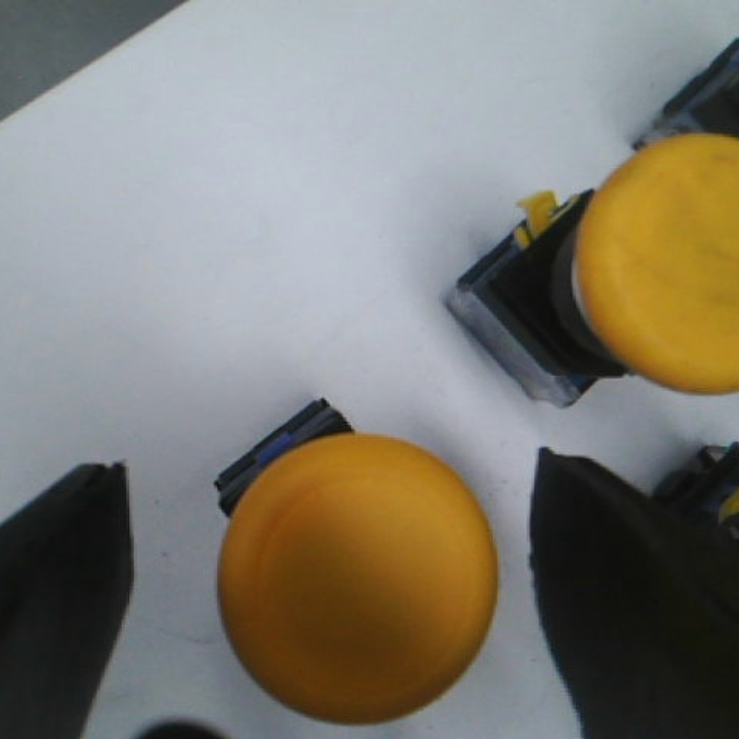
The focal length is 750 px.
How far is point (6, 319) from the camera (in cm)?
17.0
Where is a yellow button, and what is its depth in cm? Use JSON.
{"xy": [359, 579], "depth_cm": 10.0}
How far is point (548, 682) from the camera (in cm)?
17.8
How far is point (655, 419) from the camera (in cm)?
18.5
